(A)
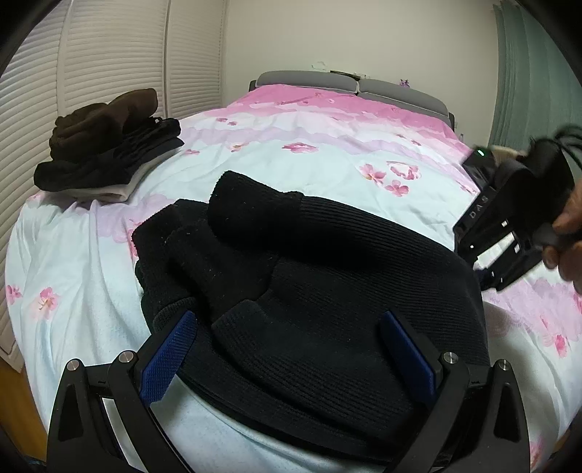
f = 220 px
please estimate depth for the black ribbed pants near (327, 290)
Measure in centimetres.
around 11.8 centimeters
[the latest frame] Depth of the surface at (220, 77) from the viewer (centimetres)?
around 182.8 centimeters
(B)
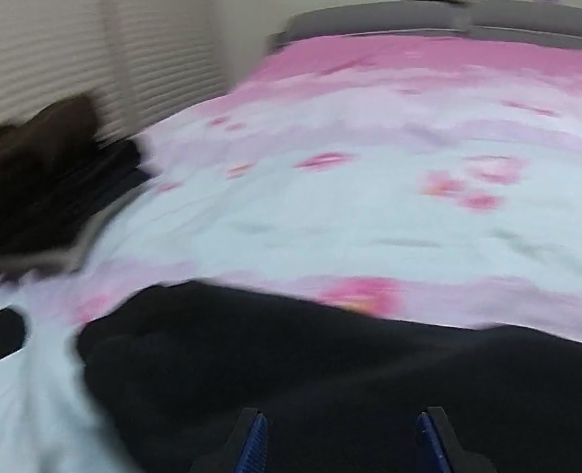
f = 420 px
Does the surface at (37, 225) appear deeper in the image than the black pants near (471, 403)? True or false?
true
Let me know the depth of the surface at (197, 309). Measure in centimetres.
around 24.9 centimeters
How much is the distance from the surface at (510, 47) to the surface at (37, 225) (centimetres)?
around 165.1 centimeters
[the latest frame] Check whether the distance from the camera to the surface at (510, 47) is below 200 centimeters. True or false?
true
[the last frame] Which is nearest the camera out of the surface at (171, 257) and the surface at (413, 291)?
the surface at (413, 291)
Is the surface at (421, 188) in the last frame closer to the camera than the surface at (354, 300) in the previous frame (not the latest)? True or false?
false
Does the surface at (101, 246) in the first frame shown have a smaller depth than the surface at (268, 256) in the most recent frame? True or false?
true
